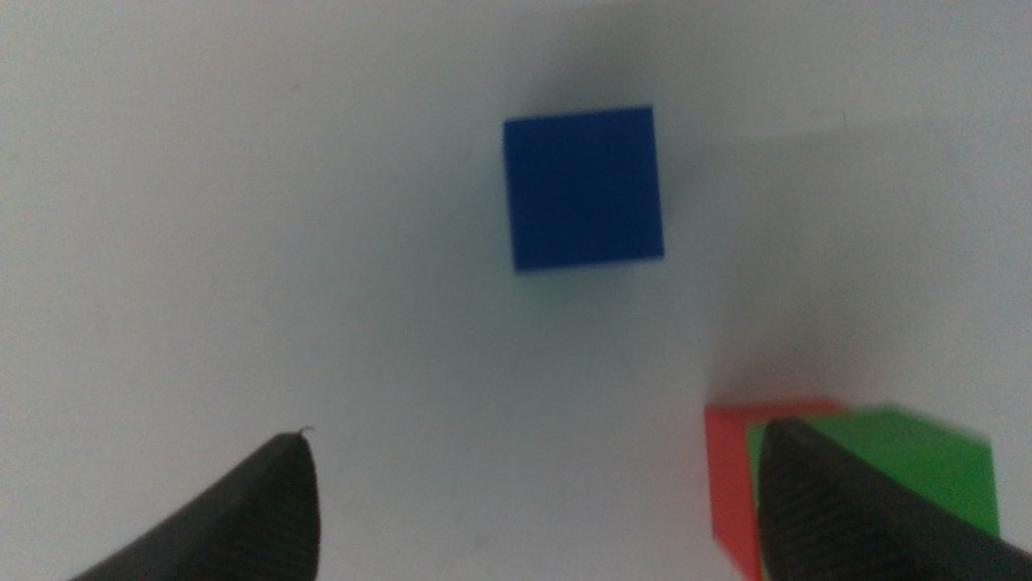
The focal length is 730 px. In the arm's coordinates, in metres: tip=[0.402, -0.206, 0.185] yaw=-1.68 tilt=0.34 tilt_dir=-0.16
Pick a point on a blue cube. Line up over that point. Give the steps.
Blue cube: at (582, 176)
Where the gripper would land: (525, 351)
Offset right in the image ≈ 0.021 m
Offset up in the image ≈ 0.061 m
Image right, in the arm's axes = (cos(yaw), sin(yaw)) = (cos(-1.68), sin(-1.68)) = (-0.109, -0.994)
Image up, in the arm's axes = (-sin(yaw), cos(yaw)) = (0.994, -0.109)
Move = offset right × image right + offset up × image up = 0.021 × (-0.109, -0.994) + 0.061 × (0.994, -0.109) = (0.058, -0.028) m
Goal = tip + move = (0.402, -0.206) + (0.058, -0.028) = (0.460, -0.234) m
Length of the move = √(0.058² + (-0.028)²) = 0.064 m
Already lined up (within 0.02 m)? 0.064 ≥ 0.02, so no
